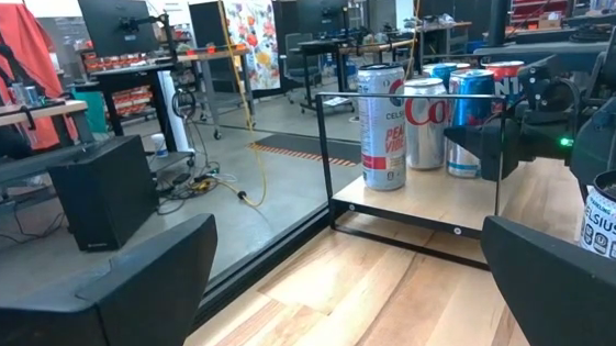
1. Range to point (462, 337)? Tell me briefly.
It's roughly 279 mm from the lens.
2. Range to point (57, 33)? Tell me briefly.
It's roughly 3490 mm from the lens.
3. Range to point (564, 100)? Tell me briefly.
It's roughly 360 mm from the lens.
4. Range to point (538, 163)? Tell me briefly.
It's roughly 581 mm from the lens.
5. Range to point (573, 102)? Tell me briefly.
It's roughly 348 mm from the lens.
